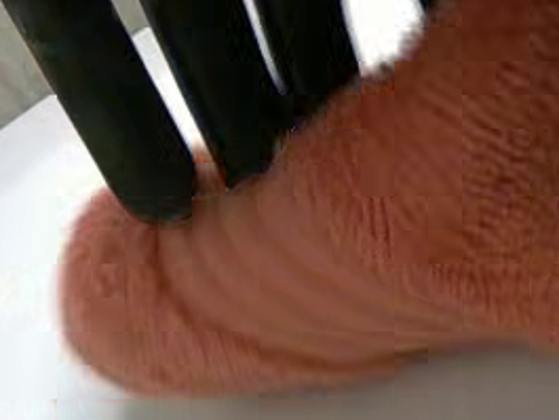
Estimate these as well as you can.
1. What is the direct line distance between the surface at (39, 418) and the surface at (30, 195)? Use centimetres.
Estimated: 19.2 centimeters.
2. how far away is the surface at (81, 74) from the camera in this shot
Use centimetres.
12.7 centimeters.
3. The surface at (30, 195) — depth? Use centimetres.
It's about 38.8 centimeters away.
4. Using depth, how far is the surface at (336, 414) from the surface at (155, 117)? Use centimetres.
Approximately 6.9 centimeters.
5. Estimate depth: the surface at (336, 414). Use centimetres.
Maybe 16.2 centimeters.
6. Estimate how far from the lens the surface at (226, 408) is. Use centimetres.
Looks like 17.9 centimeters.
7. farther from camera: the surface at (155, 117) than the surface at (28, 416)? Write 1 for yes and 0 for no.
0
